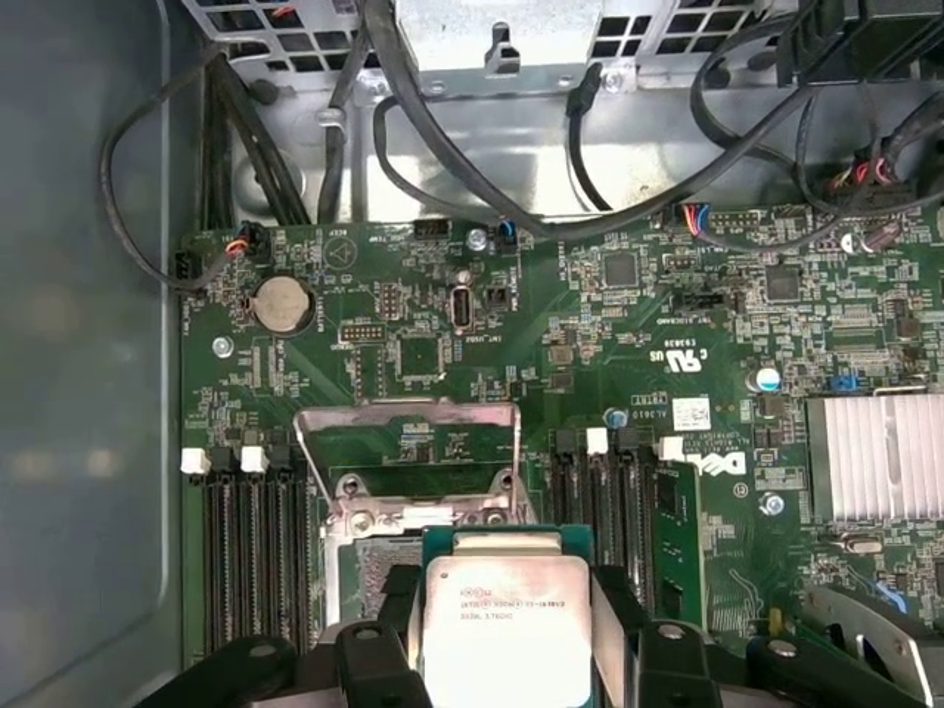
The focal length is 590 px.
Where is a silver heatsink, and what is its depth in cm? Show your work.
Location: (878, 457)
Edges: (875, 398), (877, 520)
Size in pixels = sqrt((877 - 875)**2 + (520 - 398)**2) = 122 px
Actual size ~ 4.1 cm
Depth = focal length * actual size / size in pixels = 590 * 4.1 / 122 = 19.8 cm
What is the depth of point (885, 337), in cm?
20.8
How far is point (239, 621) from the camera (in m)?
0.205
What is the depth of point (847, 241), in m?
0.210
